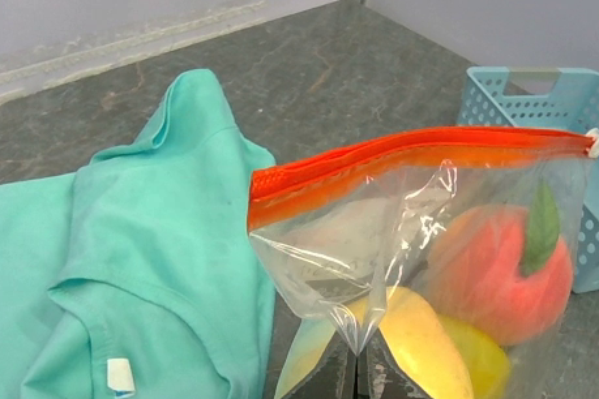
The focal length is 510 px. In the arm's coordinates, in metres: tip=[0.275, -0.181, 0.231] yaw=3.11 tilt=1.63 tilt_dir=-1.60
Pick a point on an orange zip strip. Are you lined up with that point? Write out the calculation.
Orange zip strip: at (367, 158)
Going straight down, the gripper lands at: (357, 334)
Error right in the picture ≈ -0.006 m
Error up in the picture ≈ 0.020 m
Picture right, in the arm's axes = (cos(yaw), sin(yaw)) = (cos(3.11), sin(3.11)) = (-1.000, 0.032)
Picture up, in the arm's axes = (-sin(yaw), cos(yaw)) = (-0.032, -1.000)
Move = error right × picture right + error up × picture up = -0.006 × (-1.000, 0.032) + 0.020 × (-0.032, -1.000) = (0.005, -0.020) m
Target = tip + move = (0.275, -0.181) + (0.005, -0.020) = (0.280, -0.201) m
Length of the move = √(0.005² + (-0.020)²) = 0.021 m
Lined up (within 0.02 m)? 0.021 ≥ 0.02, so no
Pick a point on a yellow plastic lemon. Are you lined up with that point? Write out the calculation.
Yellow plastic lemon: at (486, 360)
Going straight down, the gripper lands at: (357, 334)
Error right in the picture ≈ 0.075 m
Error up in the picture ≈ 0.049 m (as if seen from straight overhead; perspective puts the point's pixel below the landing spot)
Picture right, in the arm's axes = (cos(yaw), sin(yaw)) = (cos(3.11), sin(3.11)) = (-1.000, 0.032)
Picture up, in the arm's axes = (-sin(yaw), cos(yaw)) = (-0.032, -1.000)
Move = error right × picture right + error up × picture up = 0.075 × (-1.000, 0.032) + 0.049 × (-0.032, -1.000) = (-0.077, -0.047) m
Target = tip + move = (0.275, -0.181) + (-0.077, -0.047) = (0.198, -0.228) m
Length of the move = √((-0.077)² + (-0.047)²) = 0.090 m
Lined up (within 0.02 m)? 0.090 ≥ 0.02, so no
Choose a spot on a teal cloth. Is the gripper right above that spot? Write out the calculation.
Teal cloth: at (115, 260)
Going straight down, the gripper lands at: (357, 334)
Error right in the picture ≈ -0.156 m
Error up in the picture ≈ 0.176 m
Picture right, in the arm's axes = (cos(yaw), sin(yaw)) = (cos(3.11), sin(3.11)) = (-1.000, 0.032)
Picture up, in the arm's axes = (-sin(yaw), cos(yaw)) = (-0.032, -1.000)
Move = error right × picture right + error up × picture up = -0.156 × (-1.000, 0.032) + 0.176 × (-0.032, -1.000) = (0.150, -0.181) m
Target = tip + move = (0.275, -0.181) + (0.150, -0.181) = (0.425, -0.362) m
Length of the move = √(0.150² + (-0.181)²) = 0.235 m
Lined up (within 0.02 m)? 0.235 ≥ 0.02, so no
